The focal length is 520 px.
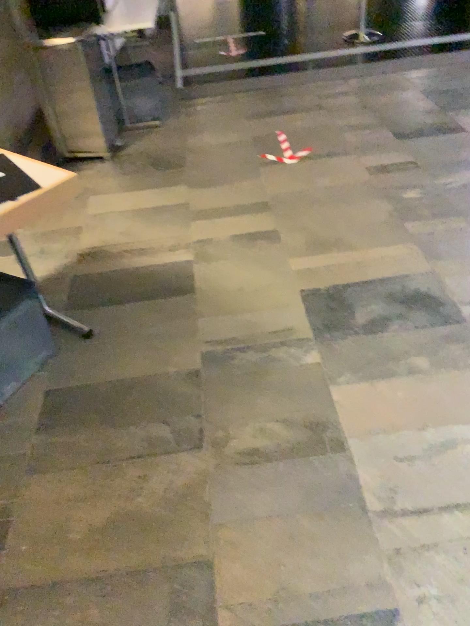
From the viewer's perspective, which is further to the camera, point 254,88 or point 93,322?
point 254,88

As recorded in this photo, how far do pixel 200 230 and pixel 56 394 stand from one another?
1.19m

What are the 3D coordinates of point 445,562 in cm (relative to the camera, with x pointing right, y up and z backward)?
(56, -67, -137)

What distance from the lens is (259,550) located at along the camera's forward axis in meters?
1.44

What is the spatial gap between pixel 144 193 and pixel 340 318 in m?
1.61

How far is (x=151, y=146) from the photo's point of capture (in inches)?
147

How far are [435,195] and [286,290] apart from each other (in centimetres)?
117

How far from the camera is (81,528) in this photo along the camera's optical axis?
1.54 m

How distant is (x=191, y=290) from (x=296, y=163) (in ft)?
4.45

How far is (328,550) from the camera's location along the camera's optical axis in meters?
1.42

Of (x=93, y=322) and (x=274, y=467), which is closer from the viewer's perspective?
(x=274, y=467)

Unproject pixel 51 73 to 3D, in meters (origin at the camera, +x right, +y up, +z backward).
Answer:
(-1.14, 1.46, -3.26)

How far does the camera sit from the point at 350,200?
2.87 metres

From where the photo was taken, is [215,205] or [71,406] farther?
[215,205]

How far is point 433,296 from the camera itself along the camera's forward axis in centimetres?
220

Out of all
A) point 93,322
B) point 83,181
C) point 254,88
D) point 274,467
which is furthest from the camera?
point 254,88

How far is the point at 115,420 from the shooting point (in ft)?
6.06

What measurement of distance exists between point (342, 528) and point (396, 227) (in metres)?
1.63

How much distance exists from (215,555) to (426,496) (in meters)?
0.63

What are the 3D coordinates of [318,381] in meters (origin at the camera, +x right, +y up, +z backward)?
(0.31, -0.27, -1.89)

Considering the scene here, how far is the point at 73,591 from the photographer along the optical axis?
1.40 m

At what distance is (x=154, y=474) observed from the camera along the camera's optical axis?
5.43 ft

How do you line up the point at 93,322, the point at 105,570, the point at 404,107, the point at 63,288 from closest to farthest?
the point at 105,570
the point at 93,322
the point at 63,288
the point at 404,107
